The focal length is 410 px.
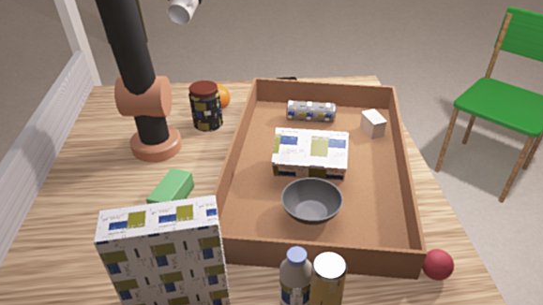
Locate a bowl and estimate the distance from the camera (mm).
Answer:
(311, 200), 886 mm

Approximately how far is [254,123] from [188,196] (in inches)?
12.41

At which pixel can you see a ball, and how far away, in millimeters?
(438, 265), 689 millimeters

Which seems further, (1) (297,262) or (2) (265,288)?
(2) (265,288)

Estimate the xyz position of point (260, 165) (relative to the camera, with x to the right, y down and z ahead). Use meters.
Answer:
(-0.026, 0.031, 0.995)

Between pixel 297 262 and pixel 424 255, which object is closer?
pixel 297 262

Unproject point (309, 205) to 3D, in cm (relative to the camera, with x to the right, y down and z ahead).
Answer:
(8.1, 11.4, 87.6)

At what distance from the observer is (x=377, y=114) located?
1078 millimetres

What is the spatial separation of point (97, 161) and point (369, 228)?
66.4cm

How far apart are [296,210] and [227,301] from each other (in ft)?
0.826

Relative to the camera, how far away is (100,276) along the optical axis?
0.753 metres

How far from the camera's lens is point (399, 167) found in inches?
37.63

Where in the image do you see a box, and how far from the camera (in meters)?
[309, 154], 0.905 meters

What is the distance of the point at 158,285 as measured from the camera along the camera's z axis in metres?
0.631

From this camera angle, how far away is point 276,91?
1.207 metres

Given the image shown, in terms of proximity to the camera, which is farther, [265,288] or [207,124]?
[207,124]

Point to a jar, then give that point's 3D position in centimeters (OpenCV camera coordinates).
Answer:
[205, 106], at (-16.4, -11.6, 106.2)

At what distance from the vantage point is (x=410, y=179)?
834 millimetres

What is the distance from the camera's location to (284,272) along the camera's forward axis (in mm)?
630

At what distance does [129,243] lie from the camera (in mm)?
566

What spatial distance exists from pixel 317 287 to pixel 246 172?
1.394 ft
